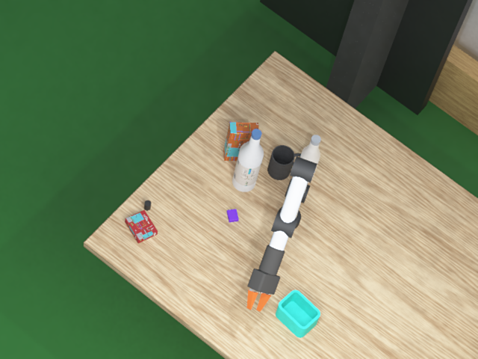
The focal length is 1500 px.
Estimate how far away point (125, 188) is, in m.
5.727
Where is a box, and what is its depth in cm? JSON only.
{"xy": [237, 138], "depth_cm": 472.8}
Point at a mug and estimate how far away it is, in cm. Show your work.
Position in the image: (281, 162)
Edge pixels: (272, 177), (289, 147)
Size in the image = sqrt((289 - 272)^2 + (177 - 147)^2) = 34 px
Real size ≈ 11.1 cm
Distance = focal length * real size / size in the image = 1500 * 11.1 / 34 = 489.7 cm
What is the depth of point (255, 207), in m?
4.774
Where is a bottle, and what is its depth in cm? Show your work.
Position in the image: (249, 163)
Edge pixels: (237, 157), (261, 163)
Size in the image = sqrt((261 - 237)^2 + (163 - 157)^2) = 25 px
Real size ≈ 7.4 cm
Distance = focal length * real size / size in the image = 1500 * 7.4 / 25 = 444.0 cm
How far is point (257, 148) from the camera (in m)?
4.609
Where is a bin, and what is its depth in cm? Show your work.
Position in the image: (297, 313)
Edge pixels: (283, 299), (312, 328)
Size in the image = sqrt((312 - 283)^2 + (328 - 299)^2) = 41 px
Real size ≈ 12.7 cm
Distance = focal length * real size / size in the image = 1500 * 12.7 / 41 = 464.6 cm
